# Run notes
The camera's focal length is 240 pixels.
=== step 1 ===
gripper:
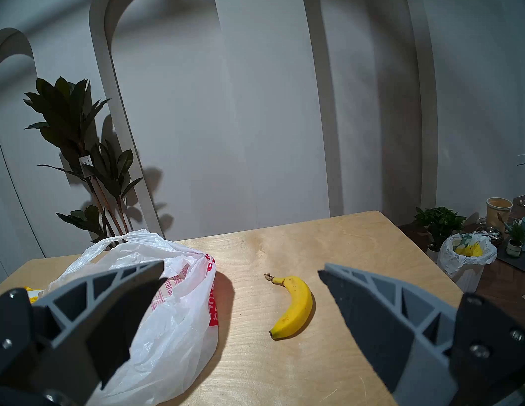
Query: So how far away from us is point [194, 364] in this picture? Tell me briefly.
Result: Estimated at 30 cm.
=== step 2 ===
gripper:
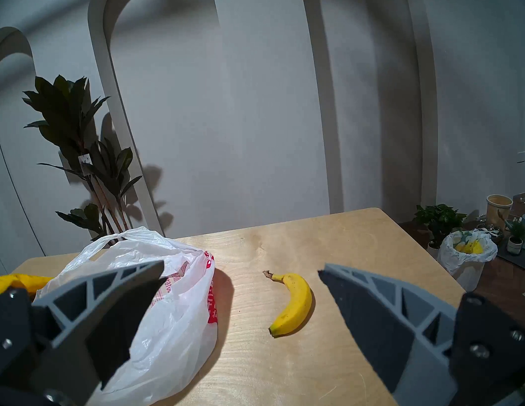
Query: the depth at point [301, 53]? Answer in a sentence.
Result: That's 134 cm.
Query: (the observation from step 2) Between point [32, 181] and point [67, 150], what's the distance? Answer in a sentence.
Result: That's roughly 89 cm.
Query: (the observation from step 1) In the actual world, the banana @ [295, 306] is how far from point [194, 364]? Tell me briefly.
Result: Straight line: 17 cm.
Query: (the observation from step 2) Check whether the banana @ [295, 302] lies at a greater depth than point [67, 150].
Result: no
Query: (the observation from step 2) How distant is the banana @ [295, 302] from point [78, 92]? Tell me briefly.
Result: Roughly 152 cm.
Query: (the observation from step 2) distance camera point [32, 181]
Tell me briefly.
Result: 165 cm, roughly.
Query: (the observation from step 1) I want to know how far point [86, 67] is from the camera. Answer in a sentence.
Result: It's 127 cm away.
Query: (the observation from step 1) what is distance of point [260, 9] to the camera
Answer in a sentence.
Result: I'd estimate 125 cm.
